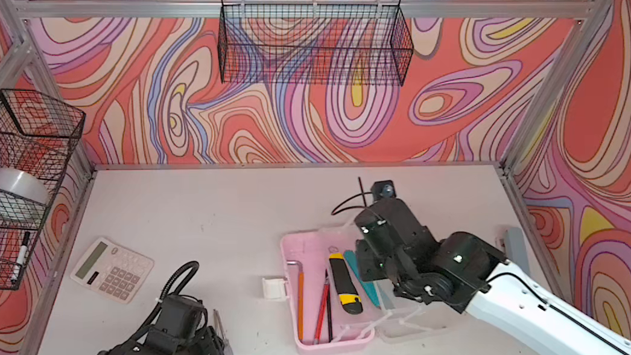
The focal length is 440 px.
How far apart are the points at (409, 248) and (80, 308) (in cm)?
74.6
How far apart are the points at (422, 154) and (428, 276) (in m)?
0.826
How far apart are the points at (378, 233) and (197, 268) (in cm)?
33.2
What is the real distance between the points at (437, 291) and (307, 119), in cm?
76.2
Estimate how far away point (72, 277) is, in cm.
96.4
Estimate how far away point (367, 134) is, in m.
1.216
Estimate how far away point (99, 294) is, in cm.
96.7
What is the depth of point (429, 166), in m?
1.272
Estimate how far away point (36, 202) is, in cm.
72.1
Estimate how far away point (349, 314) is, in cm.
86.4
